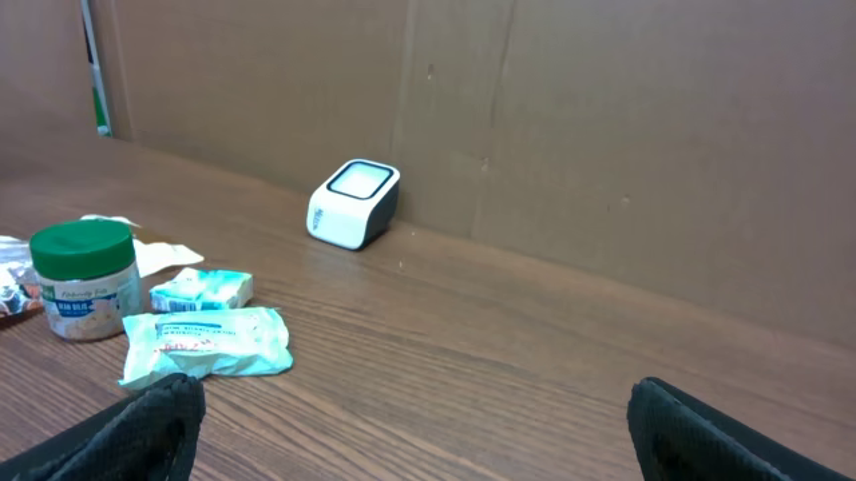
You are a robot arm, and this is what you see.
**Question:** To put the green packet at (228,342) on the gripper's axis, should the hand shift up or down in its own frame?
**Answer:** Down.

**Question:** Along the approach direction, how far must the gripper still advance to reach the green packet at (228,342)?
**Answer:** 20.4 centimeters.

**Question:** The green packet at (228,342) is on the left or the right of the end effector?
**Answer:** Left.

